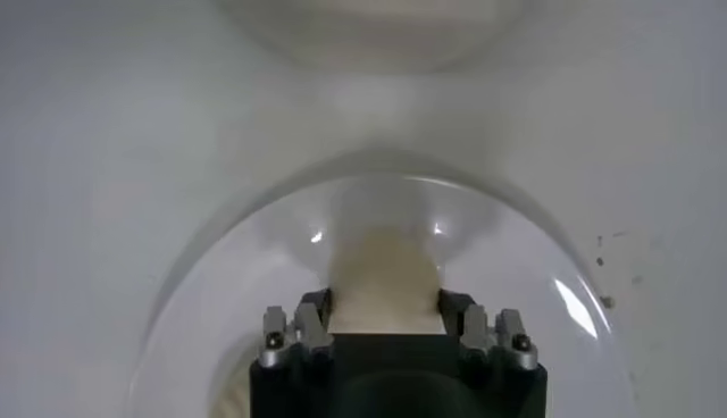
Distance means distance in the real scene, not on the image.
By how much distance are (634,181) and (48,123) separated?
43.2 cm

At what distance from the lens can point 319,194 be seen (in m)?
0.235

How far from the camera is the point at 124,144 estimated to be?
260 millimetres

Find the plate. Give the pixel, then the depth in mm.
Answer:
(217, 273), 233 mm

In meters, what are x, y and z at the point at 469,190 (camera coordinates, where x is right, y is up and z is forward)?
(0.069, 0.014, 0.251)

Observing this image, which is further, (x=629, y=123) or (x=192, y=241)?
(x=629, y=123)

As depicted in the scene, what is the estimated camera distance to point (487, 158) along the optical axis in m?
0.277

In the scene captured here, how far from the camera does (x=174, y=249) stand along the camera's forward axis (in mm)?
254

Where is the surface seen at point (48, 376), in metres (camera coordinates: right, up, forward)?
(-0.208, -0.108, 0.240)

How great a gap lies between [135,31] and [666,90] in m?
0.411

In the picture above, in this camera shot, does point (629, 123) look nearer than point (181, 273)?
No

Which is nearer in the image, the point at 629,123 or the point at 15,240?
the point at 15,240

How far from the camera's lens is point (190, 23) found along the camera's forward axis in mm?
273

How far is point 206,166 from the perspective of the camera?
0.261 meters

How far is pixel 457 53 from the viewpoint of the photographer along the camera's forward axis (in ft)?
0.934

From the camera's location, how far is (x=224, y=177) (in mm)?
261

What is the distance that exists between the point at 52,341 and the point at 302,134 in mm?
215

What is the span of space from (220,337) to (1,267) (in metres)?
0.155
